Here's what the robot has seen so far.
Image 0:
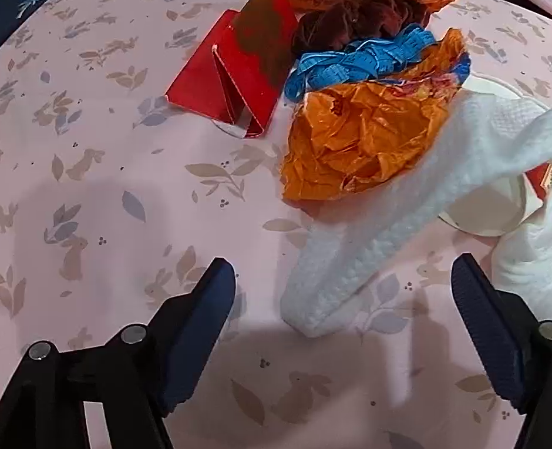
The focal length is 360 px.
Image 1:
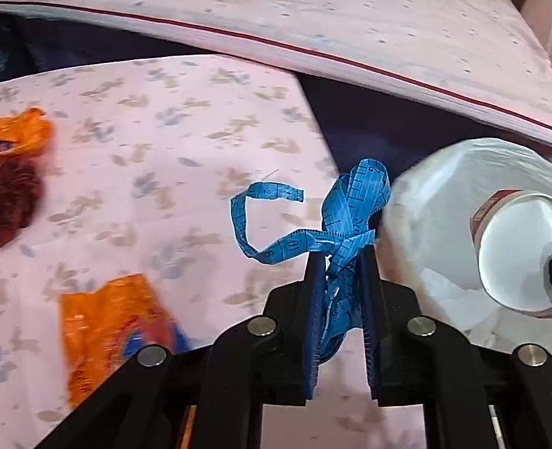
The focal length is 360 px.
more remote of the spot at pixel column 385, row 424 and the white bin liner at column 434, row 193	the white bin liner at column 434, row 193
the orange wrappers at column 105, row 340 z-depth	8 inches
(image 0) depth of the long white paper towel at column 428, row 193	4 inches
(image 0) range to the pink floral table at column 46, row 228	7 inches
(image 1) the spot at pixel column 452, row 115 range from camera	16 inches
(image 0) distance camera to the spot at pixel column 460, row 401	5 inches
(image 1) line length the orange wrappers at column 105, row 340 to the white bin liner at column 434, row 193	11 inches
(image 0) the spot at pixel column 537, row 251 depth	5 inches
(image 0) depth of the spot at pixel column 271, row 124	8 inches
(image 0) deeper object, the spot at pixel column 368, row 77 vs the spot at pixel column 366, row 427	the spot at pixel column 368, row 77
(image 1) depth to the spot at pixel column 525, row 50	19 inches
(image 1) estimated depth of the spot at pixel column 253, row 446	2 inches
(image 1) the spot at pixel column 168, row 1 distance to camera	15 inches
